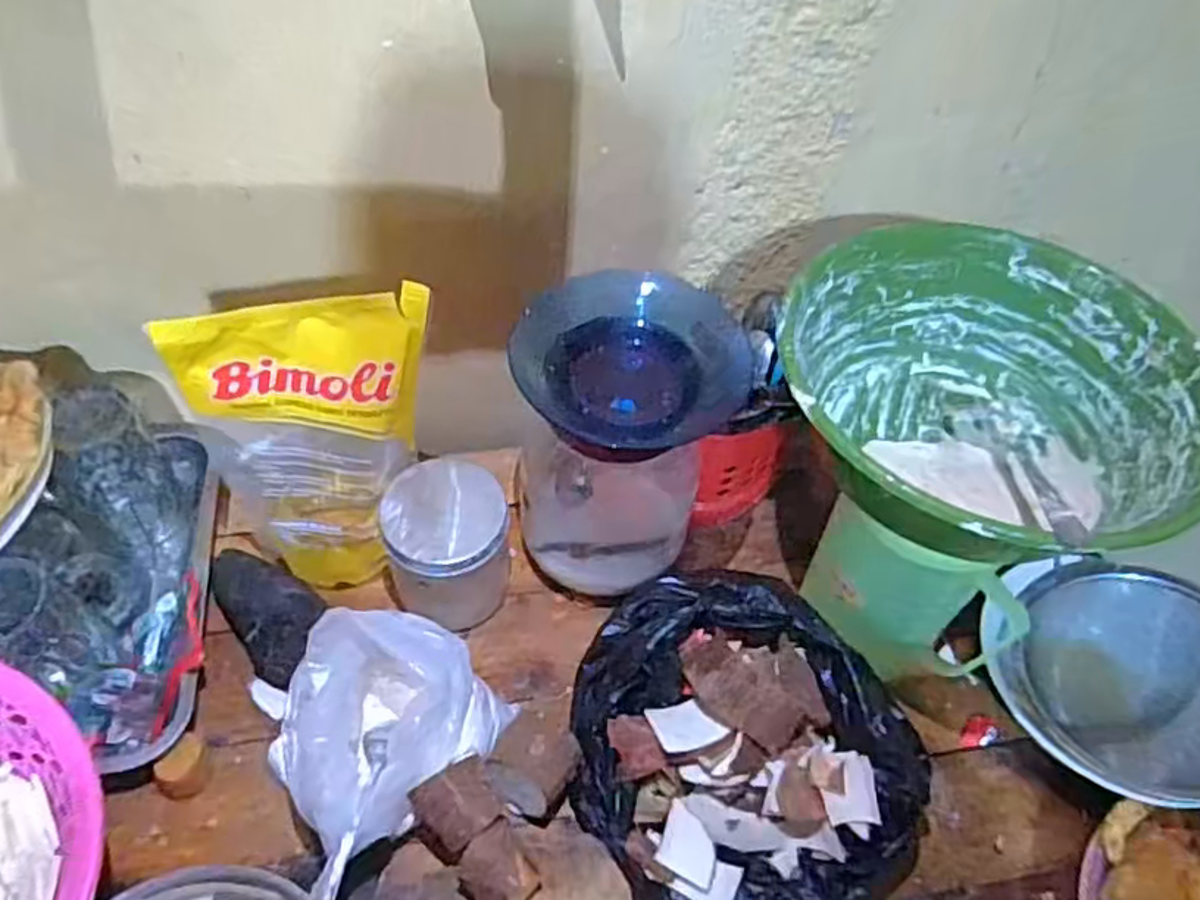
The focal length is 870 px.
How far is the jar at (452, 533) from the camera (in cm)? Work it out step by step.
Edges: (452, 456), (452, 632)
True size ≈ 13.1 cm
Apparent size = 632 - 456 = 176 px
Distance from the camera = focal length × true size / apparent size = 870 × 13.1 / 176 = 64.8 cm
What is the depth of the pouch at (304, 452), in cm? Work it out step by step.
Edges: (330, 296), (330, 589)
True size ≈ 20.0 cm
Apparent size = 589 - 296 = 293 px
Distance from the camera = focal length × true size / apparent size = 870 × 20.0 / 293 = 59.4 cm
